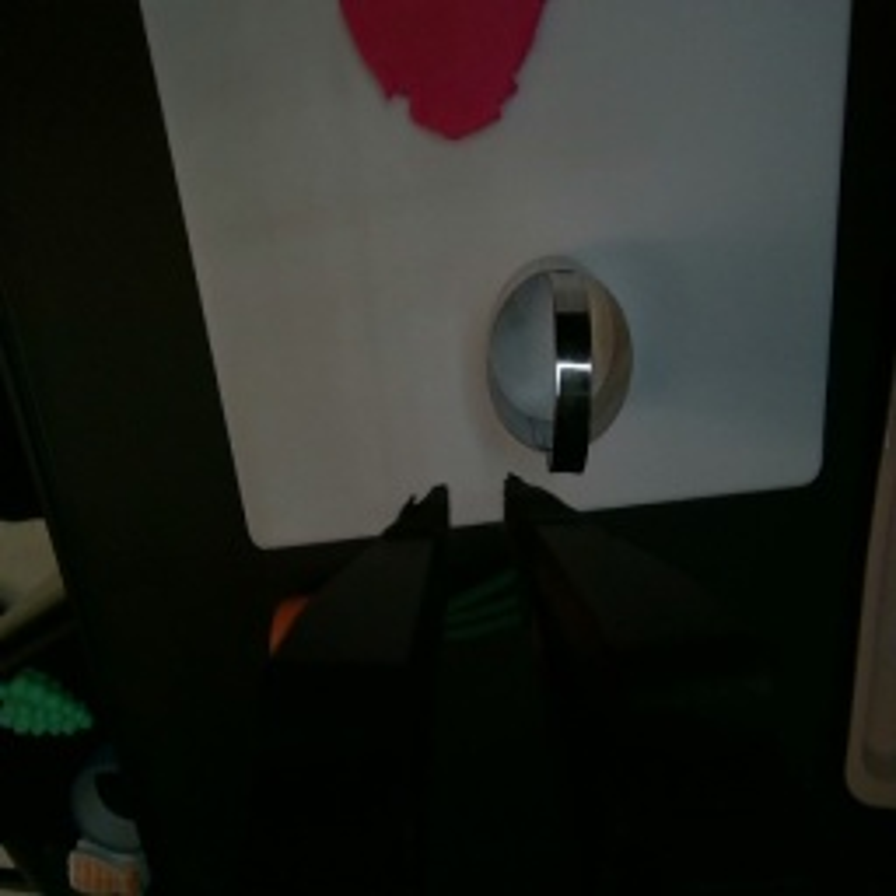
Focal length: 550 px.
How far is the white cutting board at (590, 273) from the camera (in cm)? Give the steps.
Real span: about 27.3 cm
Edges: (197, 273), (831, 273)
Apparent span = 831 - 197 = 634 px
Distance from the camera = focal length * real span / apparent span = 550 * 27.3 / 634 = 23.7 cm
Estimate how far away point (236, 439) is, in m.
0.262
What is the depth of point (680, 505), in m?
0.254
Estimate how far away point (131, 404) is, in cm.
26.4
